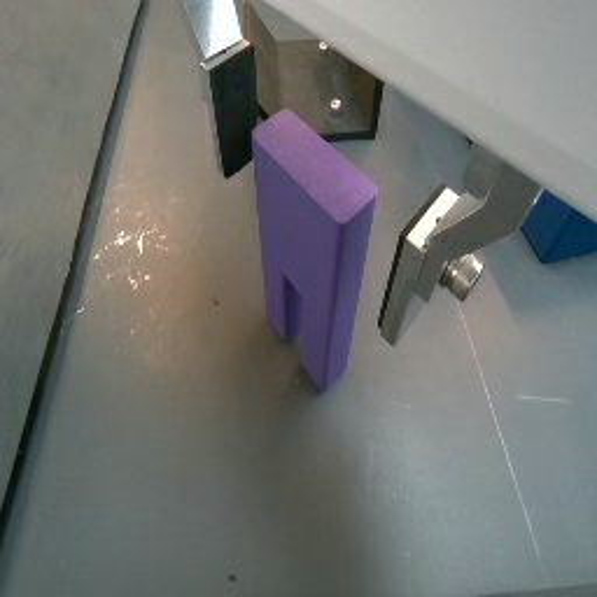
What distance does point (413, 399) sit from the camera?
0.203 m

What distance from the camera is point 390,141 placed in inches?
12.00

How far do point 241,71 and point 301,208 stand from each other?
0.154 ft

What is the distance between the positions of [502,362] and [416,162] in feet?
0.455

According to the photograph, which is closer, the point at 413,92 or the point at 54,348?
the point at 413,92

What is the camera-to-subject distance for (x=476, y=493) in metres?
0.180

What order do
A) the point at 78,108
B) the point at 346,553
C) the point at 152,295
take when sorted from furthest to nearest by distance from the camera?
the point at 78,108
the point at 152,295
the point at 346,553

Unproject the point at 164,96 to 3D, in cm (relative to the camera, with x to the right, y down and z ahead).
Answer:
(-11.8, -14.0, 33.5)

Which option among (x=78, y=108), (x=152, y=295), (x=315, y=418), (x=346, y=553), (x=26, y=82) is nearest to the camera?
(x=346, y=553)

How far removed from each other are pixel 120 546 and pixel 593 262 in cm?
31.5

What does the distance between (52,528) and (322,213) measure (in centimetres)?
17.1

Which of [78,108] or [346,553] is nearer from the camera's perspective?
[346,553]

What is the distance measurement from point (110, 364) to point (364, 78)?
250 millimetres

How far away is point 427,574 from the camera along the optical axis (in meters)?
0.165

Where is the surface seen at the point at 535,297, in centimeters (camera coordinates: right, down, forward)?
(15.7, -0.1, 23.3)

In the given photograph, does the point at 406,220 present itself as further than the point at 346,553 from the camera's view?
Yes

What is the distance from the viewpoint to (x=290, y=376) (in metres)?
0.209

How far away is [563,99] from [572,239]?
224mm

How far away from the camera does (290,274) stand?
17.2 centimetres

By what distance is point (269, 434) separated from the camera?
194 millimetres

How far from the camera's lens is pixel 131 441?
0.633 ft

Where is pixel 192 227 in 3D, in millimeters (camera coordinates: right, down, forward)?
(-71, -38, 262)

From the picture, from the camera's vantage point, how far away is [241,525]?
0.573ft
